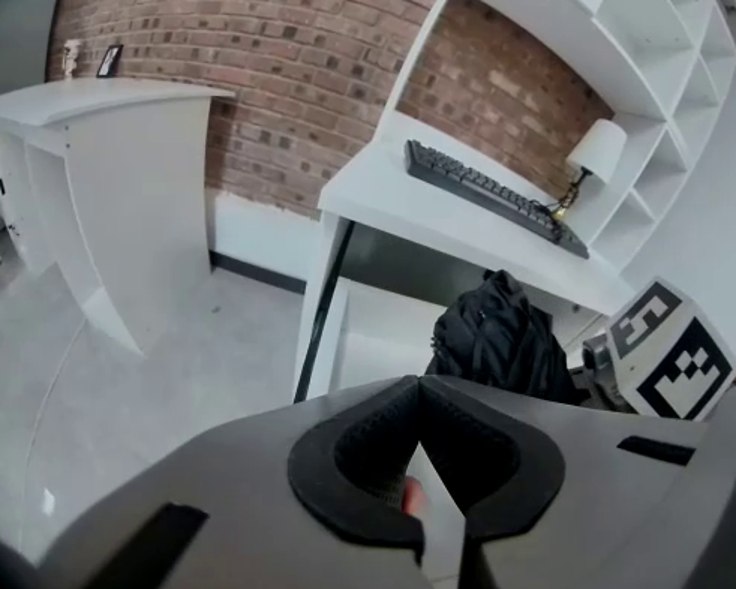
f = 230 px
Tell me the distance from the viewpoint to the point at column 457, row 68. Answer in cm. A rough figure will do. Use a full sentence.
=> The distance from the camera to the point at column 457, row 68 is 45cm.
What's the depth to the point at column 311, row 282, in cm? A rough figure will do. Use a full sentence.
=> The range from the camera to the point at column 311, row 282 is 23cm.
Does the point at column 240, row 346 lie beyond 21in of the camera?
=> Yes.
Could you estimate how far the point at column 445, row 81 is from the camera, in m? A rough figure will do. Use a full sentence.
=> From where the picture was taken, the point at column 445, row 81 is about 0.48m away.
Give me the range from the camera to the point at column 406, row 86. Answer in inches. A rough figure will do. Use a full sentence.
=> From where the picture was taken, the point at column 406, row 86 is about 20in away.
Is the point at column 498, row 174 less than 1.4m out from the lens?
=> Yes.
